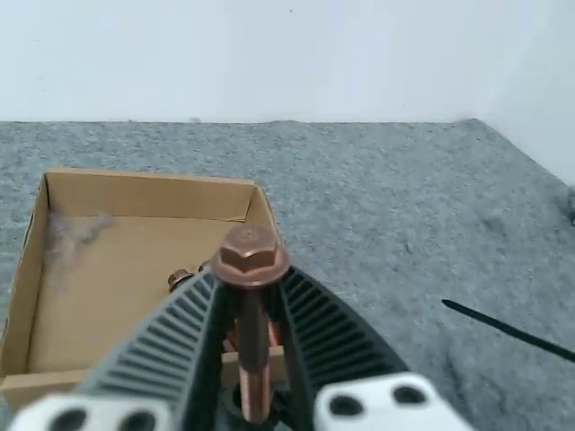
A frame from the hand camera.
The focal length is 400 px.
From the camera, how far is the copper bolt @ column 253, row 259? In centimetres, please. I'd estimate 11.0 centimetres.
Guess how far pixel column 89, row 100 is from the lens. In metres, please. Maybe 0.426 metres.
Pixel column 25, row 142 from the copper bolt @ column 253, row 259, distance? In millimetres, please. Straight line: 379 millimetres.
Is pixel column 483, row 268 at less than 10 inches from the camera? no
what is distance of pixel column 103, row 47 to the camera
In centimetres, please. Depth: 39.7 centimetres.
